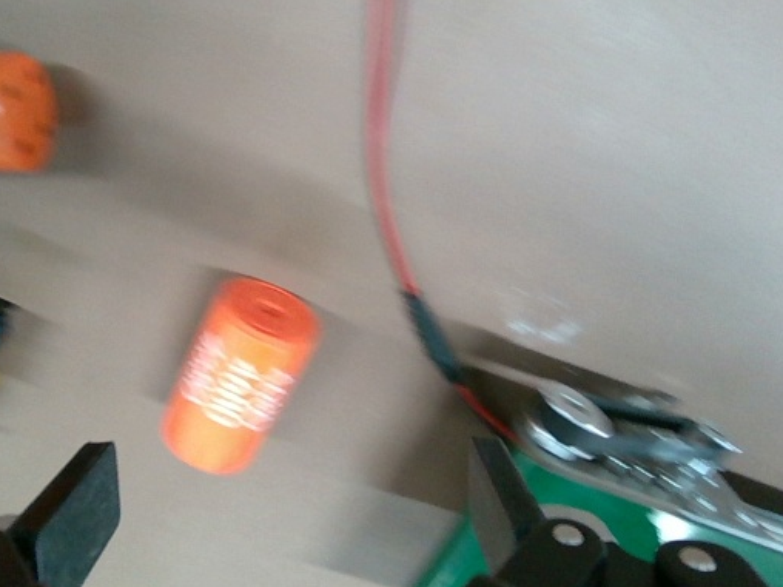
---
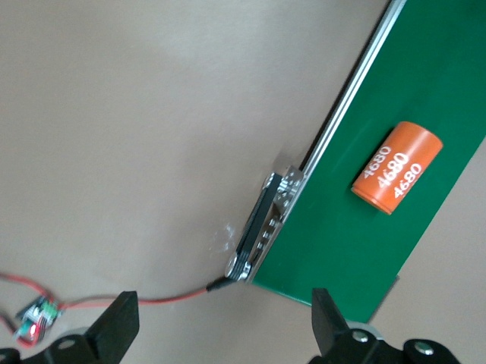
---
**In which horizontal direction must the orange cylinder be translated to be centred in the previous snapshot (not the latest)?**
right

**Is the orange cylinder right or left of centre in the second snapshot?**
right

